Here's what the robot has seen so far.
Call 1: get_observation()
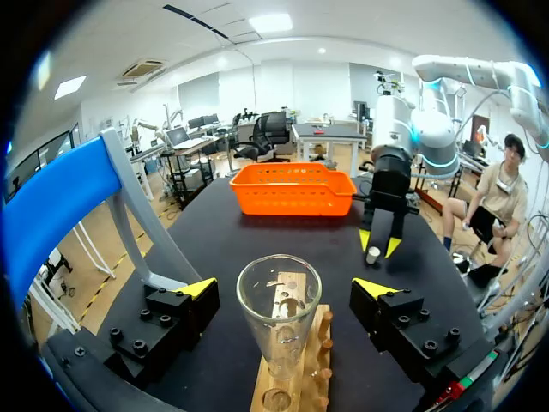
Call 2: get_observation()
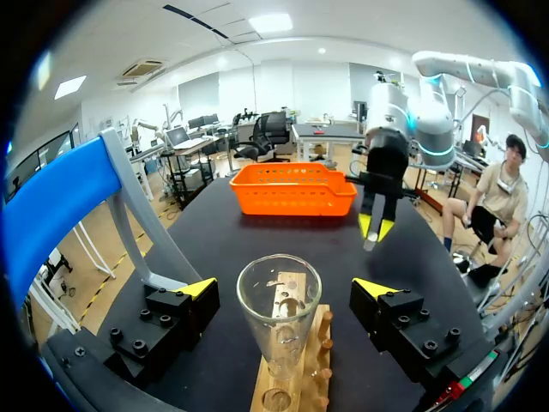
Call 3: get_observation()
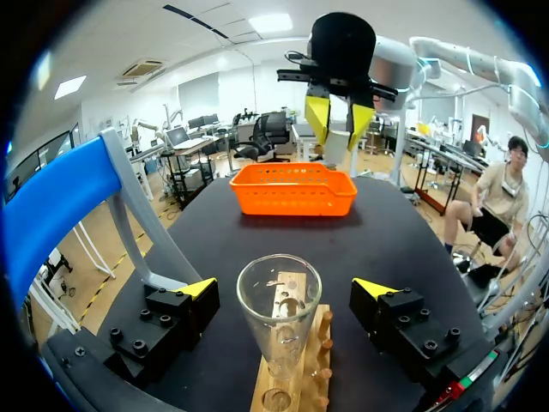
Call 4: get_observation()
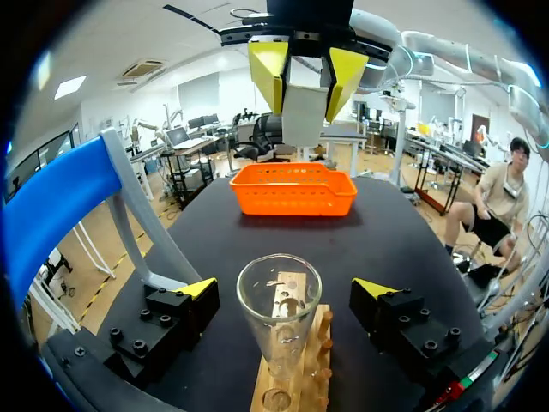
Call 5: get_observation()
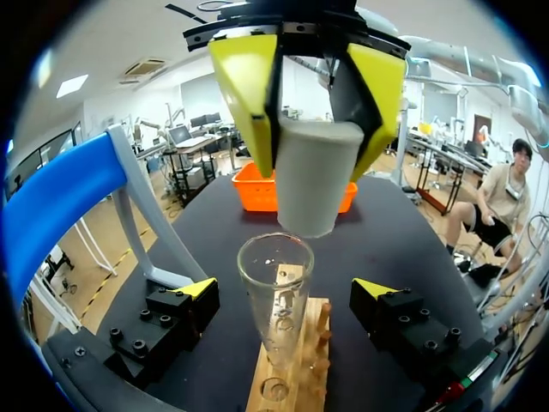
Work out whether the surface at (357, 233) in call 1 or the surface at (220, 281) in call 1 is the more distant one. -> The surface at (357, 233) in call 1 is further.
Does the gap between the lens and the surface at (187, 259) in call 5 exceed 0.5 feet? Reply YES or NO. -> YES
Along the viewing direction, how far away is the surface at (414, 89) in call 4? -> It's 11.2 feet away.
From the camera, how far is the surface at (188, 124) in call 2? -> Depth: 15.6 feet.
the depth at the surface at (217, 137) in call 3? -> Roughly 6.9 feet from the viewpoint.
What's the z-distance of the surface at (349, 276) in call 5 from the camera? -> Around 0.9 feet.
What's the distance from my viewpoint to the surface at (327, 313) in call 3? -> That's 0.5 feet.
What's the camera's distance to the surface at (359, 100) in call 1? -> Maybe 13.3 feet.
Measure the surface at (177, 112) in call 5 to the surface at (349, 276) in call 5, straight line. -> Roughly 11.5 feet in a straight line.
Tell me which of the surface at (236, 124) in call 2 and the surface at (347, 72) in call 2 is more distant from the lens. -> The surface at (347, 72) in call 2, by depth.
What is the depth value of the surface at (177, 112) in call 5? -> The surface at (177, 112) in call 5 sits about 8.1 feet away.
